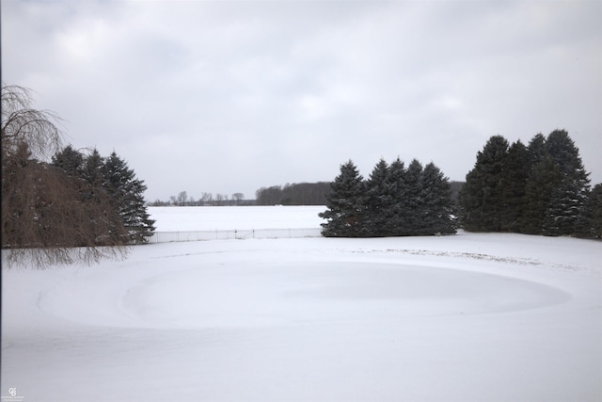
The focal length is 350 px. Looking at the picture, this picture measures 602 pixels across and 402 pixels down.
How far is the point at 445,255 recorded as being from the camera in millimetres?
21016

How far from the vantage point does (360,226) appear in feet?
101

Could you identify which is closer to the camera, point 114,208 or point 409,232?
point 114,208

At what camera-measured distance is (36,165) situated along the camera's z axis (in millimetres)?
6316

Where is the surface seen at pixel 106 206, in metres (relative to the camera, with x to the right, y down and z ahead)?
(-4.50, 0.13, 8.00)

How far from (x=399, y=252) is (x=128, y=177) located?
20.1 metres

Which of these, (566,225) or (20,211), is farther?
(566,225)

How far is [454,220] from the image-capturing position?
3334 centimetres

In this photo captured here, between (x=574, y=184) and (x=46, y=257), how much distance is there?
33.8 metres

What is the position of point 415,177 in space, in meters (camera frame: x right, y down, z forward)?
(10.79, -2.22, 32.62)

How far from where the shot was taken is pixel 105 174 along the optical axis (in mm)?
24297

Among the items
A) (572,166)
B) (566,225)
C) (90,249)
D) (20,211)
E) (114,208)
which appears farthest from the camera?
(572,166)

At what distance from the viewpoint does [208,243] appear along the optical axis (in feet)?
85.6

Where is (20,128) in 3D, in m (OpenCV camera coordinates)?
(-5.20, -1.34, 6.41)

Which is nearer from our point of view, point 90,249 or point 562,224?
point 90,249

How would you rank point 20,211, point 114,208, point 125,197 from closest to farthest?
point 20,211
point 114,208
point 125,197

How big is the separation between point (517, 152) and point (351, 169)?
16.4 metres

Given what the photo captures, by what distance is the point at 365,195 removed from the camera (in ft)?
102

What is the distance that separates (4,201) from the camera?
523cm

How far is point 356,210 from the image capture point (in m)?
30.9

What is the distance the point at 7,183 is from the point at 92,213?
2.04 meters

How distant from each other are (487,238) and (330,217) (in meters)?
13.1

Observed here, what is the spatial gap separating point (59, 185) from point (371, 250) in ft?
63.3
